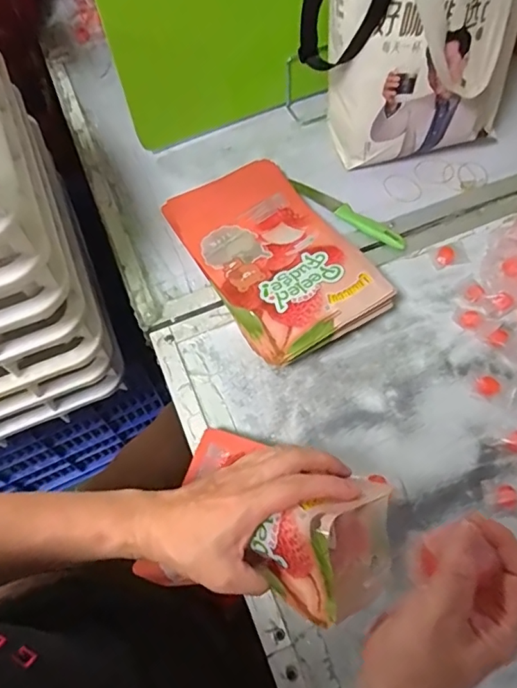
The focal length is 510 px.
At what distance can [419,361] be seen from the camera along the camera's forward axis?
1.903 feet

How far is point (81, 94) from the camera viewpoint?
80.9 cm

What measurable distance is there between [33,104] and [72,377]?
557 mm

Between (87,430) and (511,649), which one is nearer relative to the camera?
(511,649)

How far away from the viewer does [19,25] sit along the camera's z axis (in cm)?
83.9

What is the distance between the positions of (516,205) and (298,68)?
14.06 inches

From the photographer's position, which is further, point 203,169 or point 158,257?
point 203,169

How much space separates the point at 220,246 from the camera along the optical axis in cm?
63.7

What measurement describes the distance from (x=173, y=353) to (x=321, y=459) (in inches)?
9.94

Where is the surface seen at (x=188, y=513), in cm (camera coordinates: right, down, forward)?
(-5.2, 12.5, 37.9)

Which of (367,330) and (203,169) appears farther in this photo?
(203,169)

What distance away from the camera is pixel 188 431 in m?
0.555

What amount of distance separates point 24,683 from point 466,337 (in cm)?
52.0

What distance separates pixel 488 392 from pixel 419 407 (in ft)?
0.242

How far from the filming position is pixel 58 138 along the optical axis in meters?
1.022

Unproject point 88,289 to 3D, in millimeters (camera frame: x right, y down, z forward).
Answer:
(-223, -72, 671)

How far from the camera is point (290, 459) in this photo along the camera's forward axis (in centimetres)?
40.5

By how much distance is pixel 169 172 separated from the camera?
2.395ft

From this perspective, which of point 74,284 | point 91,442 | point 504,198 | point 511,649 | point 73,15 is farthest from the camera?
point 91,442

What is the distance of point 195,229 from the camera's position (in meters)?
0.656

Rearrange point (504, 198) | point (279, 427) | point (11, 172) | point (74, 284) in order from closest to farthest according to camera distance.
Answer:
point (11, 172), point (279, 427), point (74, 284), point (504, 198)

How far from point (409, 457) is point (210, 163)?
48.1 centimetres

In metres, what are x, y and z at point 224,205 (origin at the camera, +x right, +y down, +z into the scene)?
(-0.045, -0.182, 0.674)
